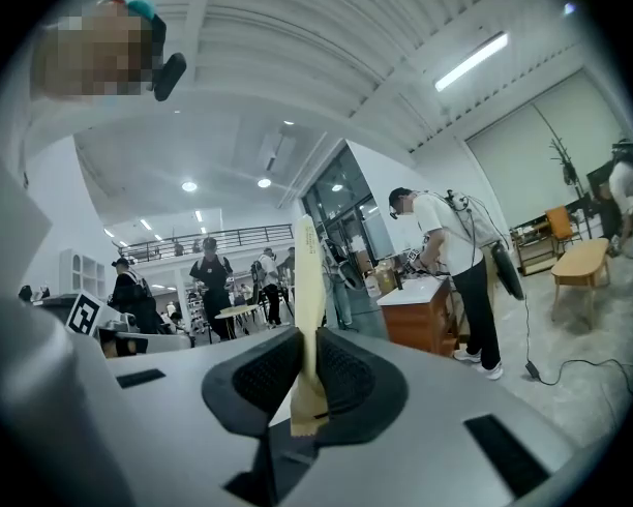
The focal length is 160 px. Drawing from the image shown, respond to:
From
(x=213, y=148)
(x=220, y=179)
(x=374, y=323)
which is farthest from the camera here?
(x=220, y=179)

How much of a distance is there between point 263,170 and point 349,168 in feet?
10.733

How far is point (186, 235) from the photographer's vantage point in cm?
532.7

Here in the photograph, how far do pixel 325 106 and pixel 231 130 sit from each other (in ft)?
12.108

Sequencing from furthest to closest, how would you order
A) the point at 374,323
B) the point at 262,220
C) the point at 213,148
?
the point at 262,220 > the point at 213,148 > the point at 374,323

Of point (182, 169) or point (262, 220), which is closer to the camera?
point (182, 169)

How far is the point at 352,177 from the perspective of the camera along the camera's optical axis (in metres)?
4.810

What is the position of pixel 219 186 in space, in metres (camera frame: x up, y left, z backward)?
(2.685, 3.880, -5.344)

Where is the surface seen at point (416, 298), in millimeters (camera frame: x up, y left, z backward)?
(-319, -704, -983)

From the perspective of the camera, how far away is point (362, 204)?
15.518ft

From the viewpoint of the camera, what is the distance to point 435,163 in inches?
99.28

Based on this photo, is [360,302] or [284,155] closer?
[360,302]

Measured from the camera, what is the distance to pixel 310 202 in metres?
6.979

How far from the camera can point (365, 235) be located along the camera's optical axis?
15.742 ft

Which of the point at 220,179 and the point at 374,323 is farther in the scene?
the point at 220,179

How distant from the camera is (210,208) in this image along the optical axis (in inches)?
238.84

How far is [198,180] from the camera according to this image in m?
4.596

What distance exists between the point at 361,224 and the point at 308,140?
348.7cm

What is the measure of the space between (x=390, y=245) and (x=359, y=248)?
1.143 meters

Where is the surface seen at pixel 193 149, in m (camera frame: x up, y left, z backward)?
(3.193, 3.741, -3.444)

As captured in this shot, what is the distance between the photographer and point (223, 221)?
20.897 feet

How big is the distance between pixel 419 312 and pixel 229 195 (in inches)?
289.62

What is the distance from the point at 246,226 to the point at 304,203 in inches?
117.59
